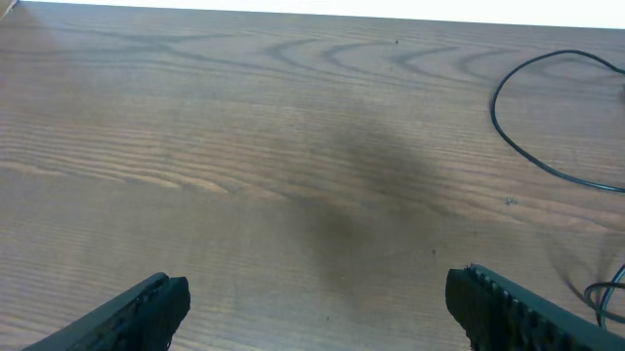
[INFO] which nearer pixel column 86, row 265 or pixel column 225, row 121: pixel column 86, row 265
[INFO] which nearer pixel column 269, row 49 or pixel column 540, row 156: pixel column 540, row 156
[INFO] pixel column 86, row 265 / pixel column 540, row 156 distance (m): 0.552
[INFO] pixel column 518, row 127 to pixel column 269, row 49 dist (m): 0.380
